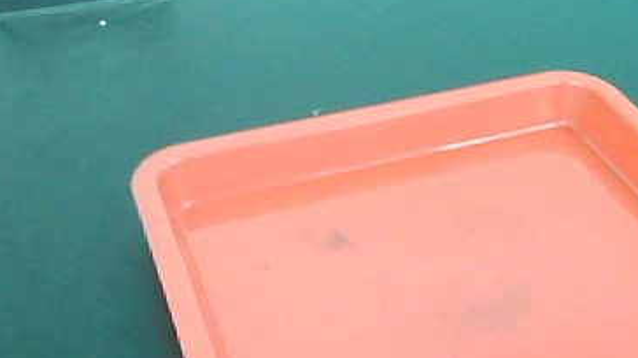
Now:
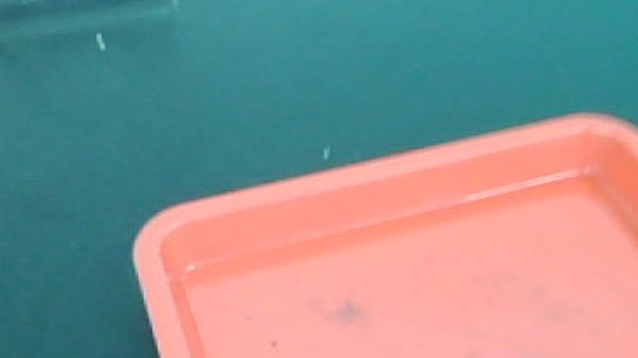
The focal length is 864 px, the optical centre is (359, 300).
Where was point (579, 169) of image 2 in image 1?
[555, 120]
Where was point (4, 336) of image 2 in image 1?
[9, 263]
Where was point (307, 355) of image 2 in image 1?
[298, 276]
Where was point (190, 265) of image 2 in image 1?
[187, 201]
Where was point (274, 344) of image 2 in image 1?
[266, 268]
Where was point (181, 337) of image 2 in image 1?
[178, 252]
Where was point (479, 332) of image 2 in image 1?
[462, 256]
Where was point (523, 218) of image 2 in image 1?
[503, 162]
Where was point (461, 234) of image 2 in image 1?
[445, 175]
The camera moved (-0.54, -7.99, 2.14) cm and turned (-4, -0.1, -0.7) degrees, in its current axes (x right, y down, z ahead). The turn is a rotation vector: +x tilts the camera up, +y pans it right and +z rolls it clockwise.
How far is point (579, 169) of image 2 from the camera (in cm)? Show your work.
Match in image 1: (555, 120)
Lens distortion: small
Without the rotation = (555, 120) rotated by (4, 0.1, 0.7) degrees = (563, 58)
Disparity in y = 58 - 169 = -111 px
Pixels from centre = 58 - 300 = -242 px
Depth = (focal length × move down - pixels from centre × move ahead) / disparity = (864 × (-7.99) - (-242) × 2.14) / (-111) = (-6903.36 - (-517.88)) / (-111) = -6385.48 / (-111) = 57.5 cm
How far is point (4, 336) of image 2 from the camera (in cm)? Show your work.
Match in image 1: (9, 263)
Lens distortion: small
Without the rotation = (9, 263) rotated by (4, 0.1, 0.7) degrees = (10, 198)
Disparity in y = 198 - 336 = -138 px
Pixels from centre = 198 - 300 = -102 px
Depth = (focal length × move down - pixels from centre × move ahead) / disparity = (864 × (-7.99) - (-102) × 2.14) / (-138) = (-6903.36 - (-218.28)) / (-138) = -6685.08 / (-138) = 48.4 cm
